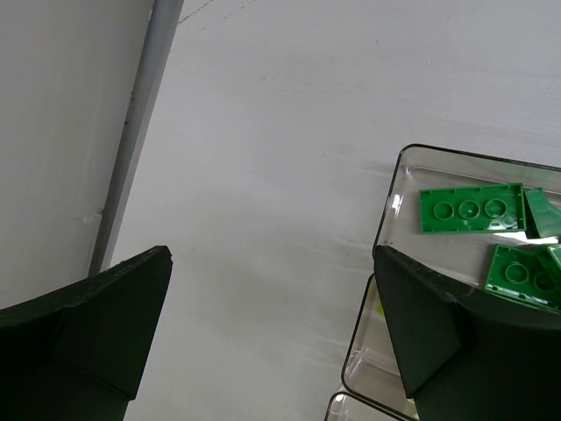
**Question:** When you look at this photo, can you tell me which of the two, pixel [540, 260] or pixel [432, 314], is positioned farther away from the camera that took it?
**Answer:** pixel [540, 260]

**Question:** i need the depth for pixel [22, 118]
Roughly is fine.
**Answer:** 35 cm

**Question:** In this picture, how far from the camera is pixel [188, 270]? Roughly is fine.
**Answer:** 33 cm

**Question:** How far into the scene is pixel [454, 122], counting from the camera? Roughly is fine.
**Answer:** 25 cm

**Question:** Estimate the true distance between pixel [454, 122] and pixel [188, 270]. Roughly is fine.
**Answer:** 26 cm

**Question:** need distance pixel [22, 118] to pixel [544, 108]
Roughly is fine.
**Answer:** 46 cm

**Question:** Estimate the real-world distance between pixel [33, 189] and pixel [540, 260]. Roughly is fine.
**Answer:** 47 cm

